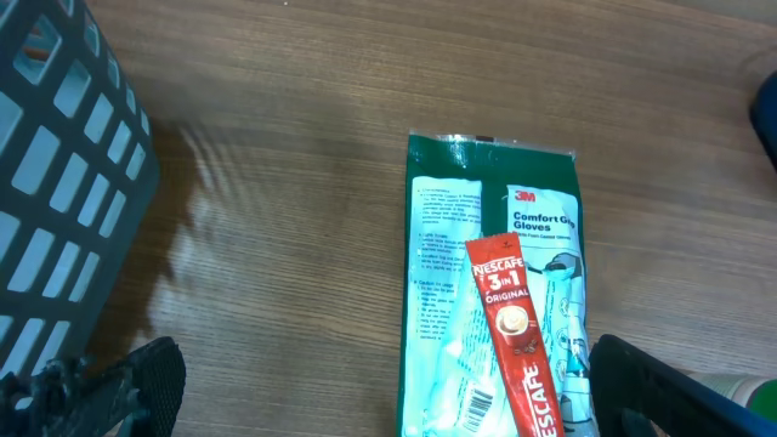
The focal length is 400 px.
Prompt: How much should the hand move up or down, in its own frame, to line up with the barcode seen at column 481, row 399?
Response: Down: 11.7 centimetres

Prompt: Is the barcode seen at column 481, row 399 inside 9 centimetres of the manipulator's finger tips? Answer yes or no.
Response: No

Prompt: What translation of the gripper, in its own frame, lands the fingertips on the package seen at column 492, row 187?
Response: Right: 7.6 centimetres, down: 3.5 centimetres and forward: 20.3 centimetres

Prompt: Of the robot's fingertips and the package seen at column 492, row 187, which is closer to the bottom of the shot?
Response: The robot's fingertips

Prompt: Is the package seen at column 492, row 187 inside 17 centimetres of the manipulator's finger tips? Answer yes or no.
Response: No

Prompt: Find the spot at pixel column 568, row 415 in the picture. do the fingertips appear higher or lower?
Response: Higher

